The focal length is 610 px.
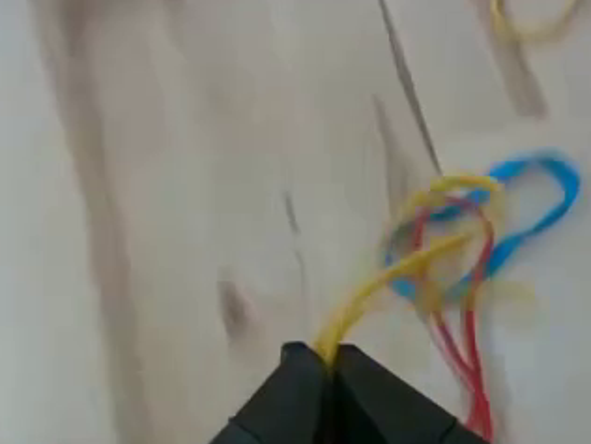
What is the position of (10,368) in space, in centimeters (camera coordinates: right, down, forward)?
(-10.3, 5.3, 21.0)

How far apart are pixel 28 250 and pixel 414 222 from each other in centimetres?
14.3

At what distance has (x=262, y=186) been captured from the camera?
22.5 cm

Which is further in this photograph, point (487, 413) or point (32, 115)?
point (32, 115)

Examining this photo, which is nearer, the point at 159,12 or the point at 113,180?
the point at 113,180

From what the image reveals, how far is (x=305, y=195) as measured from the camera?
223mm

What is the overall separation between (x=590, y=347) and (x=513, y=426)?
1.43 inches

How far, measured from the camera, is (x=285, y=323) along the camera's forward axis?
208mm

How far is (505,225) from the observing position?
21.3 cm

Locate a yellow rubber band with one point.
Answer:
[404,268]

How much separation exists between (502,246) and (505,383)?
0.152 ft

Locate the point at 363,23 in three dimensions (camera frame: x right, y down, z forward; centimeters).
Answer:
(2.6, -7.7, 24.5)

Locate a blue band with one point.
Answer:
(537, 203)

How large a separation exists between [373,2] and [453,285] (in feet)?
0.39

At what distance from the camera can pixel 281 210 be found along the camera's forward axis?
0.728ft

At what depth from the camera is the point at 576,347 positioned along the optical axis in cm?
19.8

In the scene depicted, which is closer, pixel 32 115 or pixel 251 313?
pixel 251 313

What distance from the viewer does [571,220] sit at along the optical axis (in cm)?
21.2

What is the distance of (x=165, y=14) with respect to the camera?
0.25m
